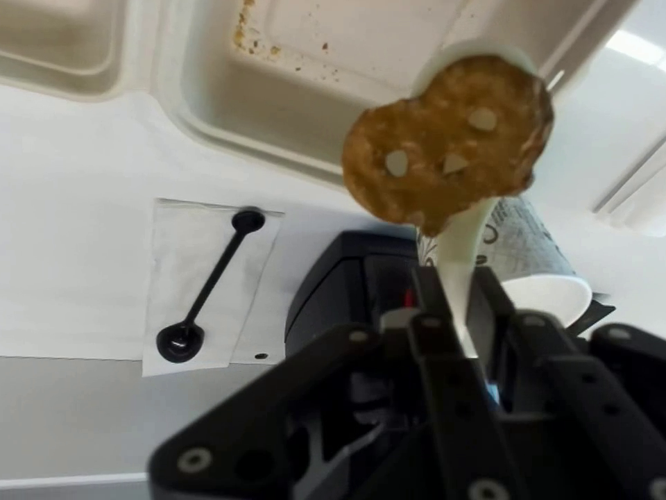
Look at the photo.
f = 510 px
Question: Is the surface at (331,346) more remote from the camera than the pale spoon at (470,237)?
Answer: No

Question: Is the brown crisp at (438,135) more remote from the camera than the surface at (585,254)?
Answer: No

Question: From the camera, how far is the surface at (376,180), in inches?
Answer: Approx. 5.7 inches

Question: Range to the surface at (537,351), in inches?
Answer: Approx. 4.3 inches

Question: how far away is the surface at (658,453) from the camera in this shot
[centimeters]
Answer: Approx. 7.3 centimeters

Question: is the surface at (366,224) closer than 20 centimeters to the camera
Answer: No

